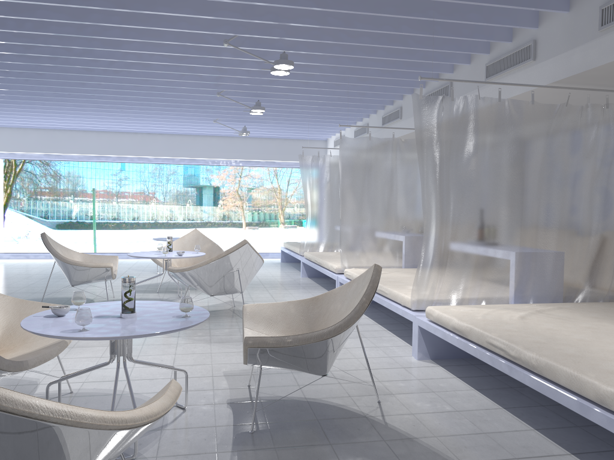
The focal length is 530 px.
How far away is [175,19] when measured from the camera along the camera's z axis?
13.8ft

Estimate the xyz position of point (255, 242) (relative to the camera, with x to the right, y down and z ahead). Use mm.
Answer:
(-1223, 290, 12539)

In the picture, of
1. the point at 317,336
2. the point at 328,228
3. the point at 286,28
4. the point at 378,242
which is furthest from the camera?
the point at 328,228

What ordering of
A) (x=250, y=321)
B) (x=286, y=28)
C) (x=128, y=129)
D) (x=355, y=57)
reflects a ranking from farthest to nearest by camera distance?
(x=128, y=129)
(x=355, y=57)
(x=286, y=28)
(x=250, y=321)

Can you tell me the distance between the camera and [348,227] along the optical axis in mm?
5947

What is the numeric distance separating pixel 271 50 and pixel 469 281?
2.64 meters

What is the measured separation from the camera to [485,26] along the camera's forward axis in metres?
4.35

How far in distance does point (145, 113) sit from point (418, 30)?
5.22 metres

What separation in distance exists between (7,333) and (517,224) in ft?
11.0

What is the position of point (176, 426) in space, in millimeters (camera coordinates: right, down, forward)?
(-624, 939, 2542)

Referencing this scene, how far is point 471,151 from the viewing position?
375cm

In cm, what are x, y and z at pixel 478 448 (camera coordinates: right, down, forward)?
(76, 97, 236)

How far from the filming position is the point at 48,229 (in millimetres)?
11647

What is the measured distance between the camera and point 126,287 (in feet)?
8.00

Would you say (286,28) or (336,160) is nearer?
(286,28)

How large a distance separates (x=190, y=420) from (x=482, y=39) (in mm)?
3653

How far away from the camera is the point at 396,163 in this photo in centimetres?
600

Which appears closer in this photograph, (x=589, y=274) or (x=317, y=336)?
(x=317, y=336)

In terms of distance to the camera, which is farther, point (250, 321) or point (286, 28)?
point (286, 28)

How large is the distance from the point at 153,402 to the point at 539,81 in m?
3.72

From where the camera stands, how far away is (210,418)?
264 centimetres

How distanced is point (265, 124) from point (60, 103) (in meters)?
3.27

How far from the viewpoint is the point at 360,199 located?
234 inches
